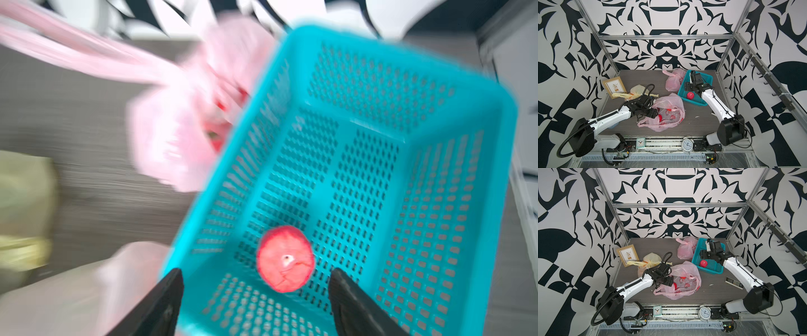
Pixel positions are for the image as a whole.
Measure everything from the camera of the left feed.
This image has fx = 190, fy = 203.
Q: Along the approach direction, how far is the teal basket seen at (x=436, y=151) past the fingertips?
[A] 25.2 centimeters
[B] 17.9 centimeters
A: [B]
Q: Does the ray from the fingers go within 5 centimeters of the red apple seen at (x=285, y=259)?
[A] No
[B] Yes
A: [A]
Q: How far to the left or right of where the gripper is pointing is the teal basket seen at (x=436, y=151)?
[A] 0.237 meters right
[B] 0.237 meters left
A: [A]
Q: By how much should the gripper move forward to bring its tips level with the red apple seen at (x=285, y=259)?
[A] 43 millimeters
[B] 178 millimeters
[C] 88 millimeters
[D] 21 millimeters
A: [C]
